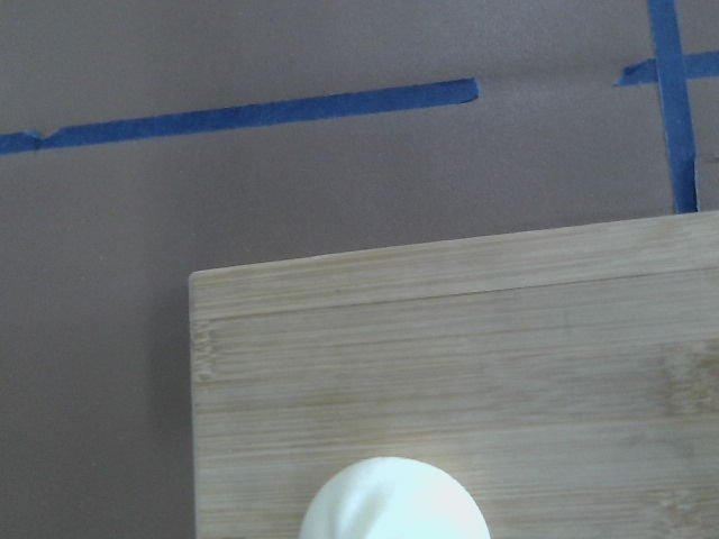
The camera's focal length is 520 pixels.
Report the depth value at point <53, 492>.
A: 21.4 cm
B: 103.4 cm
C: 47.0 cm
A: 21.4 cm
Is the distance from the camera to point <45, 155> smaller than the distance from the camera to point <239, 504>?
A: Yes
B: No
B: No
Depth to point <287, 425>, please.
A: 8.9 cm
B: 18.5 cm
B: 18.5 cm
